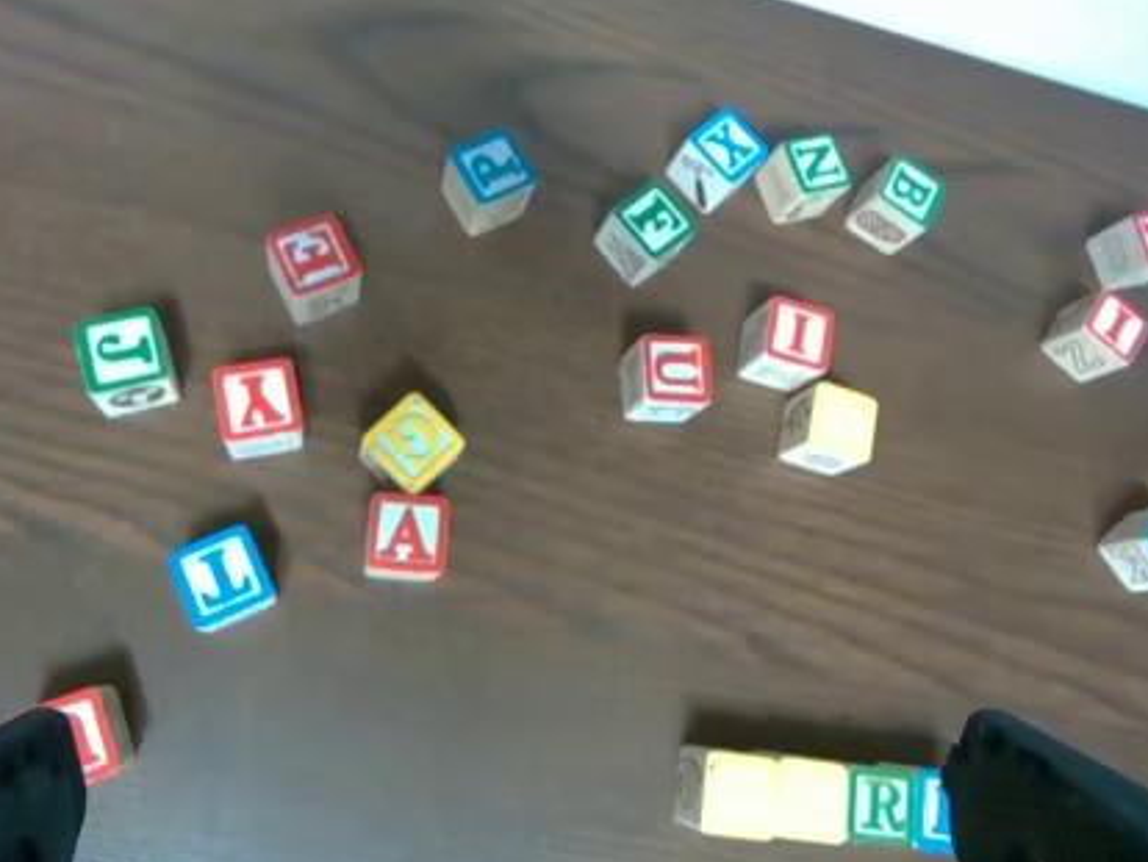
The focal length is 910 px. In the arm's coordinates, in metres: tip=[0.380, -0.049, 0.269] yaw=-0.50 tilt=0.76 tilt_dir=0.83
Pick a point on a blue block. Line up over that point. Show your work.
Blue block: pixel (214, 566)
Going straight down, the gripper lands at: (349, 712)
Gap right in the picture ≈ -0.054 m
Gap up in the picture ≈ 0.051 m
Picture right, in the arm's axes = (cos(yaw), sin(yaw)) = (cos(-0.50), sin(-0.50)) = (0.878, -0.479)
Picture up, in the arm's axes = (-sin(yaw), cos(yaw)) = (0.479, 0.878)
Move = gap right · picture right + gap up · picture up = -0.054 · (0.878, -0.479) + 0.051 · (0.479, 0.878) = (-0.023, 0.071) m
New position = tip + move = (0.380, -0.049) + (-0.023, 0.071) = (0.357, 0.022) m
Length of the move = √((-0.023)² + 0.071²) = 0.075 m
Lined up to begin with (within 0.02 m)? 0.075 ≥ 0.02, so no
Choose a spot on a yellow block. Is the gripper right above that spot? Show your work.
Yellow block: pixel (813, 780)
Going straight down, the gripper lands at: (349, 712)
Gap right in the picture ≈ 0.180 m
Gap up in the picture ≈ -0.023 m
Picture right, in the arm's axes = (cos(yaw), sin(yaw)) = (cos(-0.50), sin(-0.50)) = (0.878, -0.479)
Picture up, in the arm's axes = (-sin(yaw), cos(yaw)) = (0.479, 0.878)
Move = gap right · picture right + gap up · picture up = 0.180 · (0.878, -0.479) + (-0.023) · (0.479, 0.878) = (0.147, -0.106) m
New position = tip + move = (0.380, -0.049) + (0.147, -0.106) = (0.527, -0.155) m
Length of the move = √(0.147² + (-0.106)²) = 0.181 m
Lined up (within 0.02 m)? 0.181 ≥ 0.02, so no
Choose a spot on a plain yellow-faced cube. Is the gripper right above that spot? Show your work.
Plain yellow-faced cube: pixel (830, 414)
Going straight down, the gripper lands at: (349, 712)
Gap right in the picture ≈ 0.198 m
Gap up in the picture ≈ 0.128 m
Picture right, in the arm's axes = (cos(yaw), sin(yaw)) = (cos(-0.50), sin(-0.50)) = (0.878, -0.479)
Picture up, in the arm's axes = (-sin(yaw), cos(yaw)) = (0.479, 0.878)
Move = gap right · picture right + gap up · picture up = 0.198 · (0.878, -0.479) + 0.128 · (0.479, 0.878) = (0.235, 0.018) m
New position = tip + move = (0.380, -0.049) + (0.235, 0.018) = (0.615, -0.031) m
Length of the move = √(0.235² + 0.018²) = 0.236 m
Lined up (within 0.02 m)? 0.236 ≥ 0.02, so no
